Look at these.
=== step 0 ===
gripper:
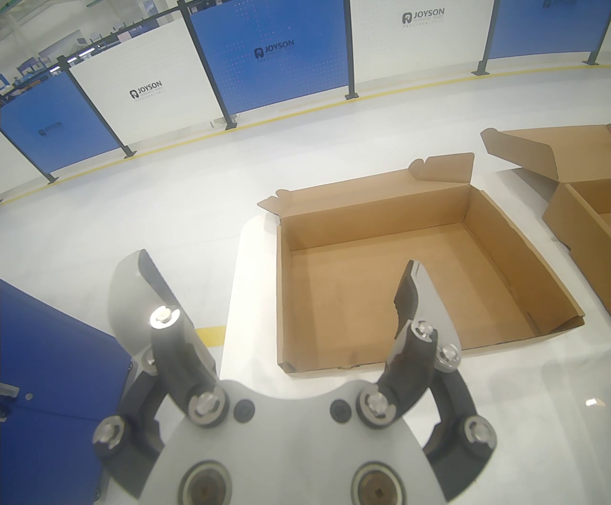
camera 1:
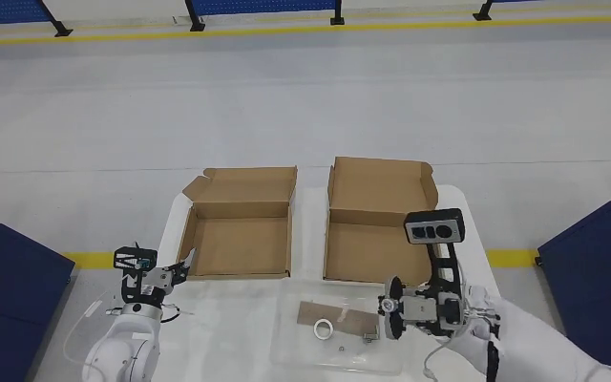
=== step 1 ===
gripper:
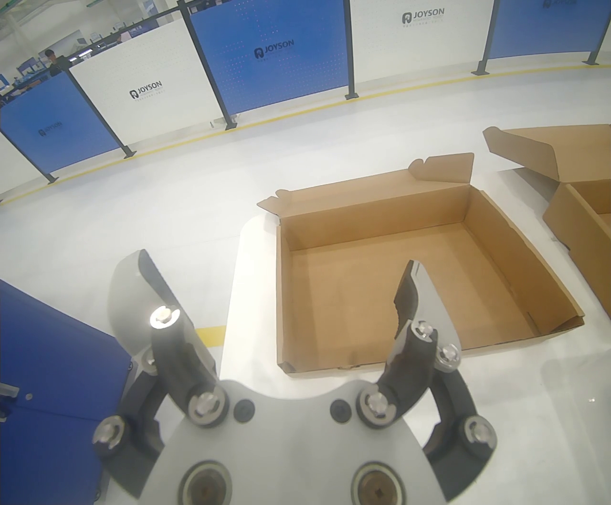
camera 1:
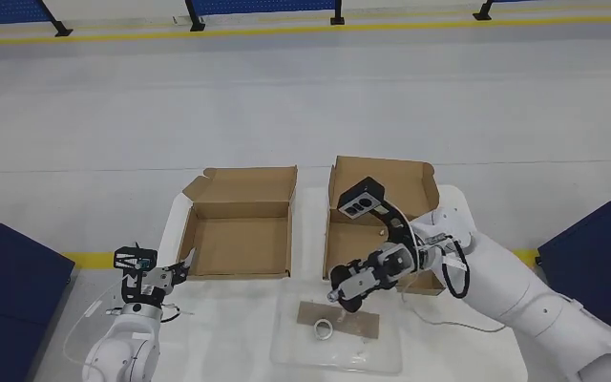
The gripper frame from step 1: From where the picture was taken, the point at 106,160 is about 10.7 feet away.
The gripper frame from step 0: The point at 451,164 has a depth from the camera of 1.3 feet.
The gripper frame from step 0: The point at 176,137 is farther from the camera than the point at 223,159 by 2.4 feet.
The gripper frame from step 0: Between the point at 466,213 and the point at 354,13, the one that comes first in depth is the point at 466,213.
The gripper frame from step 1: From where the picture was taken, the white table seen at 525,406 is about 0.7 feet away.
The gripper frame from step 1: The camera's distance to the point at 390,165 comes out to 5.8 feet.
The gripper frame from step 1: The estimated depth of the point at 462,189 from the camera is 1.1 feet.
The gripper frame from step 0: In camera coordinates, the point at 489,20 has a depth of 6.8 feet.
